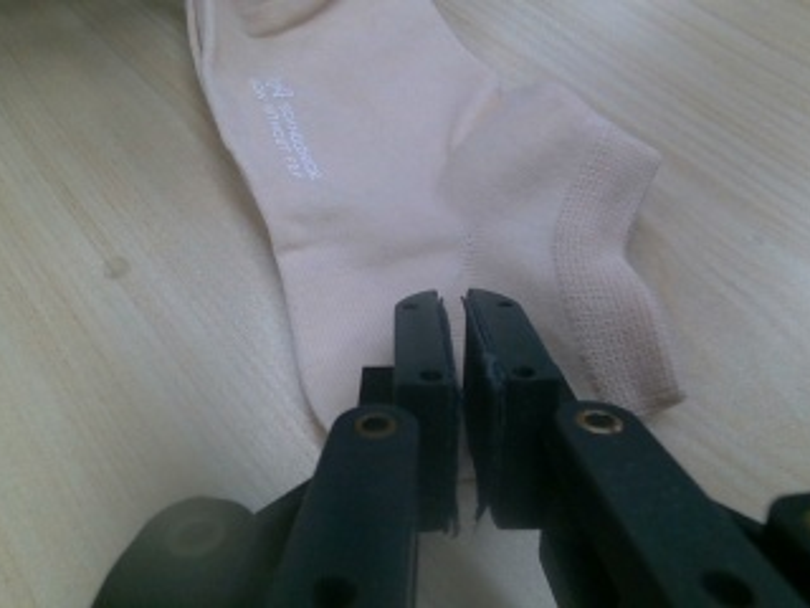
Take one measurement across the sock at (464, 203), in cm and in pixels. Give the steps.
Physical size ≈ 8.5 cm
Endpoints: (262, 212), (641, 197)
Size in the image = √((641 - 262)² + (212 - 197)²) = 379 px
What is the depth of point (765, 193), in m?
0.15
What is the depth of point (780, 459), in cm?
11.4
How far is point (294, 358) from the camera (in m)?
0.11
